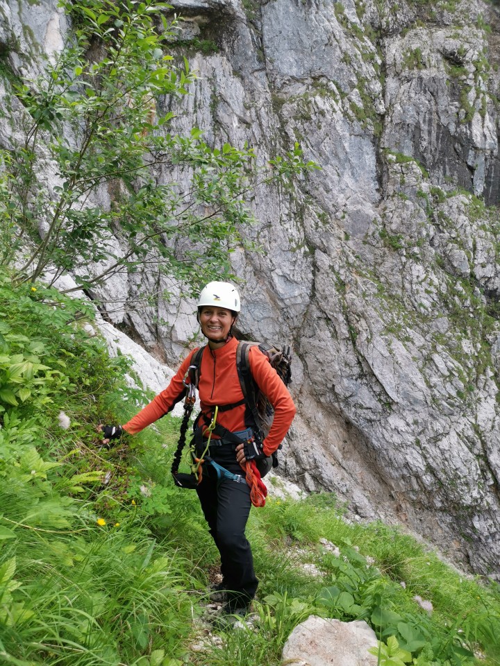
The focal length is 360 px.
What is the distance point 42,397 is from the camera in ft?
9.25

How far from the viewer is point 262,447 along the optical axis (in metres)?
2.88

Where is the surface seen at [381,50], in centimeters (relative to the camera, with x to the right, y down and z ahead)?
(729, -1565, 1975)

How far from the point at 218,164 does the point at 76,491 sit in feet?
11.6

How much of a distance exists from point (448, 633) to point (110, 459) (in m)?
2.97

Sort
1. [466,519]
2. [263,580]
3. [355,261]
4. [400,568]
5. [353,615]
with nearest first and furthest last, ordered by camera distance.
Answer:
[353,615] → [263,580] → [400,568] → [466,519] → [355,261]

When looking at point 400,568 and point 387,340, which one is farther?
point 387,340

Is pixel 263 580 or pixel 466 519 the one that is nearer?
pixel 263 580

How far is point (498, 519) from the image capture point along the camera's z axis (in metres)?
14.6

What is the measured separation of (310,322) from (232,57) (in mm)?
14034

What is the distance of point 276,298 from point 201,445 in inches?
573

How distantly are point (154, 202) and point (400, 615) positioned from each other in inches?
179

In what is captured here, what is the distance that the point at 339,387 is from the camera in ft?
53.9

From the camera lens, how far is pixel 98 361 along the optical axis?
157 inches

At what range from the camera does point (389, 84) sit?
1947 centimetres

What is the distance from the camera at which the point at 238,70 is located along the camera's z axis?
1819 cm

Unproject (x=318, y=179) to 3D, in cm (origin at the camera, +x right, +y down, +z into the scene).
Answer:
(353, -794, 1839)

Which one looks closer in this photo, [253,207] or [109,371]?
[109,371]

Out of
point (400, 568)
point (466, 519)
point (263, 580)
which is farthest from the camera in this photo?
point (466, 519)

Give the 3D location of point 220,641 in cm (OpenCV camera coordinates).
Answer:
(-20, 210, 243)

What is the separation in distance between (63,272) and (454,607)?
626 centimetres

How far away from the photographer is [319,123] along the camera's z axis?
1850 cm

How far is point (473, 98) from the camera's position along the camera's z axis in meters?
19.2
